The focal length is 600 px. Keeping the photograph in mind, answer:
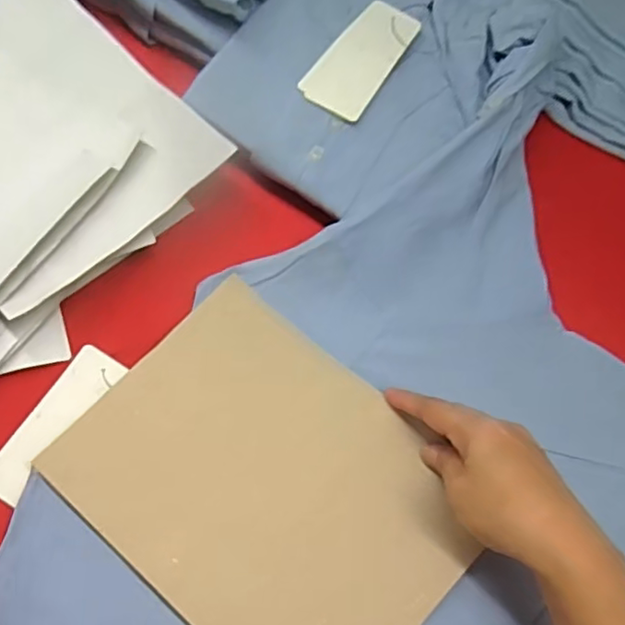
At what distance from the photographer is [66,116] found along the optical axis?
1.522 ft

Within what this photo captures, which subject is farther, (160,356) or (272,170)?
(272,170)

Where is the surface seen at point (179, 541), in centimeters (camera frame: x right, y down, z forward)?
(-8.6, 14.8, 36.0)

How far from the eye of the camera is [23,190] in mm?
438

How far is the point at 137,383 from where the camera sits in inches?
15.78

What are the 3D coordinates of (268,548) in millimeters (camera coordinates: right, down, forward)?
(-28, 149, 358)

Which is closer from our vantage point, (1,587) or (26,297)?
(1,587)

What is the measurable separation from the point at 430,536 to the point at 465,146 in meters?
0.29

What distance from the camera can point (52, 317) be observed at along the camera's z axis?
420 mm

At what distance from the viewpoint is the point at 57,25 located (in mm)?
496

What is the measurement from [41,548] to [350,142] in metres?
0.36

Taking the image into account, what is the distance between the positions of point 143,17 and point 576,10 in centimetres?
36.3

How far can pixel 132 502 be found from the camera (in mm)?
364

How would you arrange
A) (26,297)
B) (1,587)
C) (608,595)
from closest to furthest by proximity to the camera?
(608,595) < (1,587) < (26,297)

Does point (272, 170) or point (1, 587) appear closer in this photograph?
point (1, 587)

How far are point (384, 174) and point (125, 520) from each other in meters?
0.31

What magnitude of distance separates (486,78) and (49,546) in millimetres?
474

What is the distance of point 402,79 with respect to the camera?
518 millimetres

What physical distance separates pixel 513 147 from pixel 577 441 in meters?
0.23

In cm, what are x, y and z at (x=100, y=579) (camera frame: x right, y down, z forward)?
(-13.5, 17.0, 34.6)

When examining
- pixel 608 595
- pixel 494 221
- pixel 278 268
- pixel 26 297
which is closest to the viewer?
pixel 608 595

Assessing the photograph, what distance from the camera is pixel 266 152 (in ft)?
1.58

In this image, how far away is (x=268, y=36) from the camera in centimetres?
50.8
